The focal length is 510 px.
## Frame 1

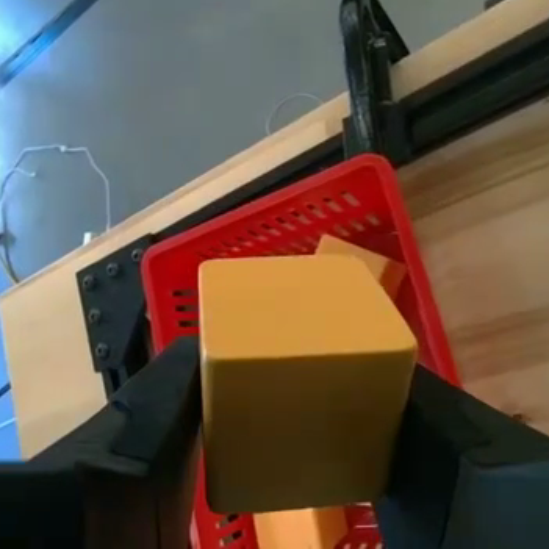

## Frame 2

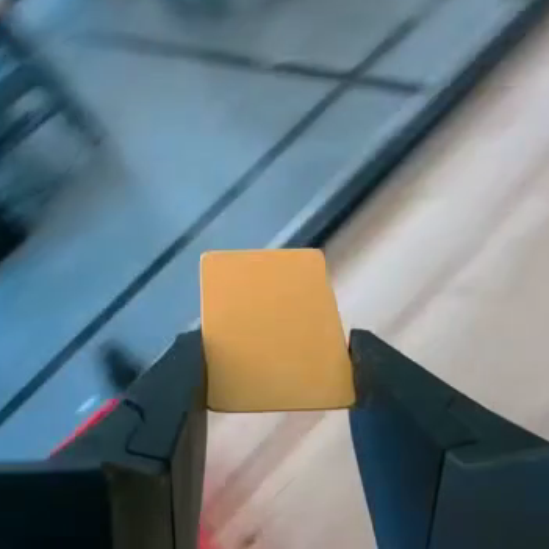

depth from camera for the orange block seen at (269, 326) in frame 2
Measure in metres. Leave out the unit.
0.104
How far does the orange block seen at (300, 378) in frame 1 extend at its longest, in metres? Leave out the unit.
0.044
